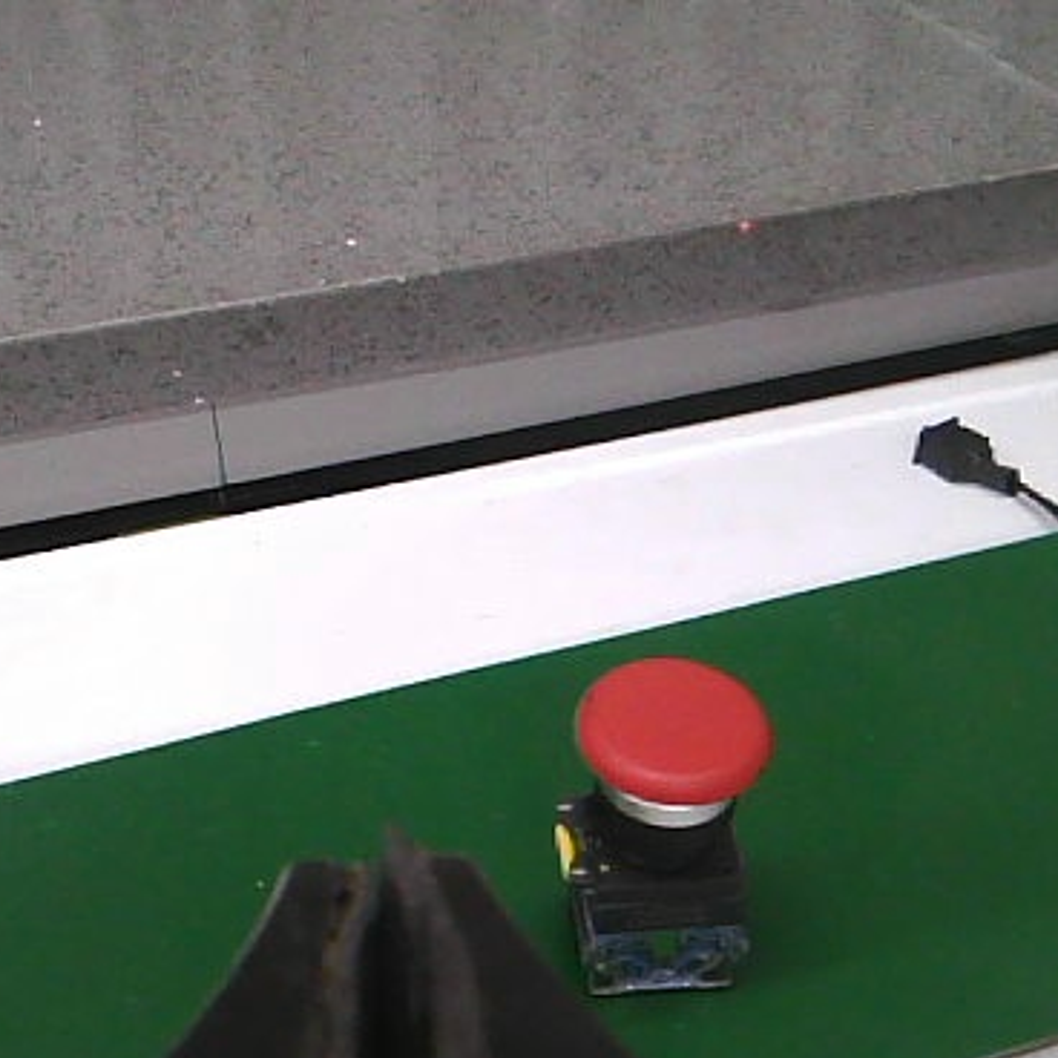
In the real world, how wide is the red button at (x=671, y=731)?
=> approximately 3.8cm
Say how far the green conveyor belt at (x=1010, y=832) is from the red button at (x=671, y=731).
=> approximately 11.8cm
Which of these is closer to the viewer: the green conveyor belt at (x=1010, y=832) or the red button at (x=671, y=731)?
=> the red button
